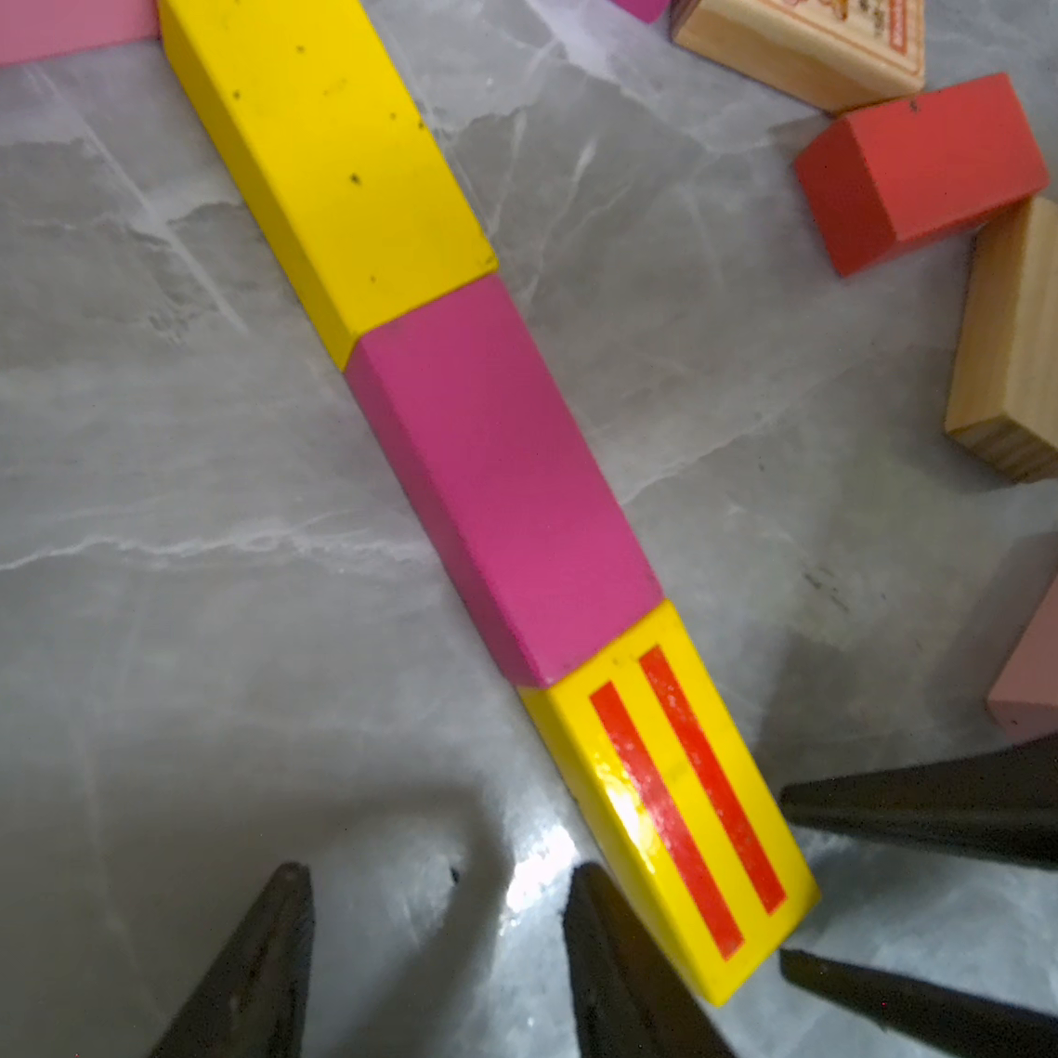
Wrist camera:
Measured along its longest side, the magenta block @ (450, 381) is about 0.060 metres.
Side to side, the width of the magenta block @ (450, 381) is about 0.031 metres.
